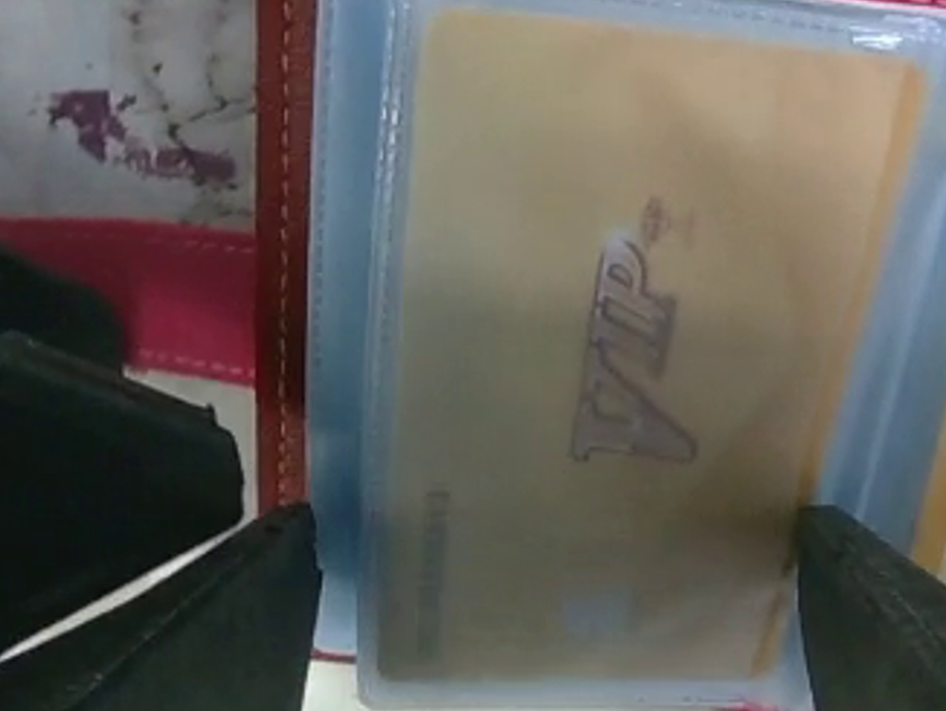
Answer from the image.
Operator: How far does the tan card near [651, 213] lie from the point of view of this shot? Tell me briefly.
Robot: The depth is 12.6 cm.
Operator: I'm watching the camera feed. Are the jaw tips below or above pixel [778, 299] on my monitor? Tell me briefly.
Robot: The jaw tips appear below pixel [778, 299] in the camera image.
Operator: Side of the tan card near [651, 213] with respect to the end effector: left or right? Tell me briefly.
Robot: Should be right.
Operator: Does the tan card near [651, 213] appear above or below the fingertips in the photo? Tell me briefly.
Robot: The tan card near [651, 213] appears above the fingertips in the photo.
